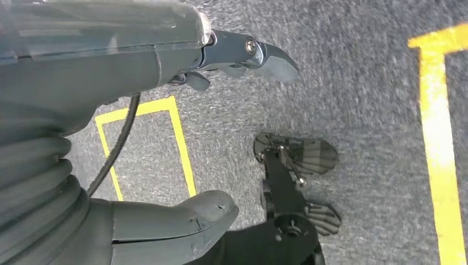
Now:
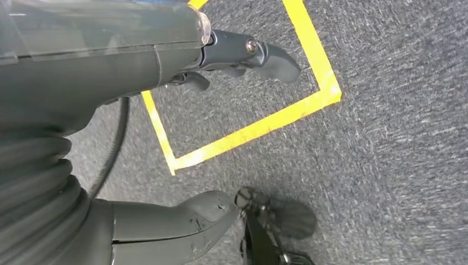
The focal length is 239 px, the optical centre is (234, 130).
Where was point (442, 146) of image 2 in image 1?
out of view
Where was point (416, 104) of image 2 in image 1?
out of view
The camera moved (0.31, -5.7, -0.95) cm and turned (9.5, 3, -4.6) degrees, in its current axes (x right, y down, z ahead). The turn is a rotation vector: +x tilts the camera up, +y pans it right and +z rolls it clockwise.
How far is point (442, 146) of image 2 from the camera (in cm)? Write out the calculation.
Match in image 1: out of view, so can't triangulate
Depth: about 20.5 cm
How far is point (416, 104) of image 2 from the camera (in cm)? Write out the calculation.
Match in image 1: out of view, so can't triangulate
Depth: about 21.5 cm
